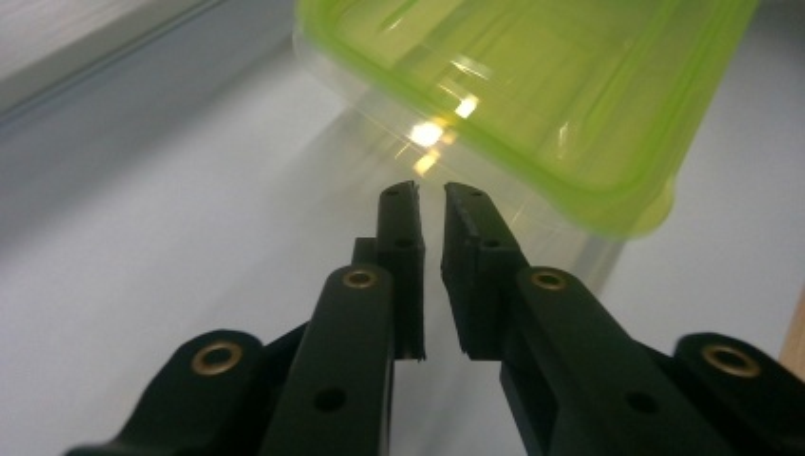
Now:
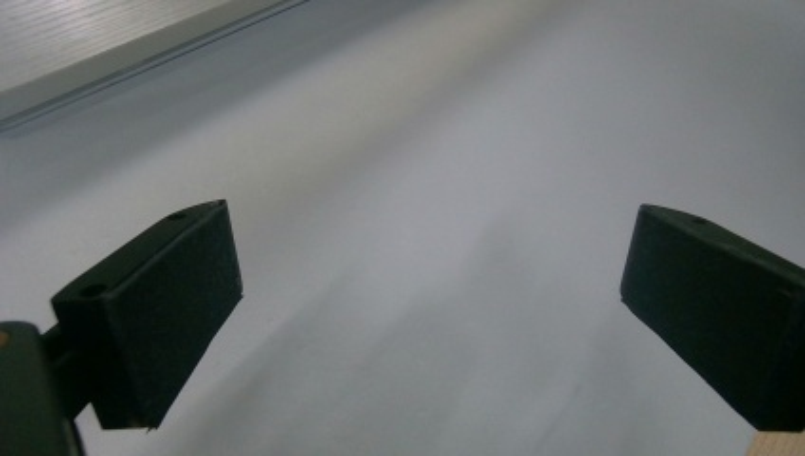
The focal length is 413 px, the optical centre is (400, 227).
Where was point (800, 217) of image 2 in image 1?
[767, 249]
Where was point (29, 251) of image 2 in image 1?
out of view
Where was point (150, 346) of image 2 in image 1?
on the gripper
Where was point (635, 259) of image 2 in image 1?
on the gripper
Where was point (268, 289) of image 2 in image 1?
hidden
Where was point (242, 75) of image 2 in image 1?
[137, 121]
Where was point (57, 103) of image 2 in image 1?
out of view
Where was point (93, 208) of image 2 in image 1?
out of view
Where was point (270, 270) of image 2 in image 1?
hidden
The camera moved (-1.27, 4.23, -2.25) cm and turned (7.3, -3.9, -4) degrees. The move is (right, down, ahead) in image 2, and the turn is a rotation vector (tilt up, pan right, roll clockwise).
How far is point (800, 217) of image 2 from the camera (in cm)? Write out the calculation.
In image 1: (767, 249)
Lens distortion: small
Corrected for the turn = (767, 249) rotated by (-7.3, 3.9, 4) degrees = (824, 335)
Disparity in y = 335 - 217 = 118 px
Pixels from centre = 335 - 227 = 108 px
Depth = (focal length * move down - pixels from centre * move ahead) / disparity = (413 * 4.23 - 108 * (-2.25)) / 118 = (1746.99 - (-243)) / 118 = 1989.99 / 118 = 16.9 cm
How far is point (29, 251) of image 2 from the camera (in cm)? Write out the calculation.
In image 1: out of view, so can't triangulate
Depth by eye ~ 12.9 cm
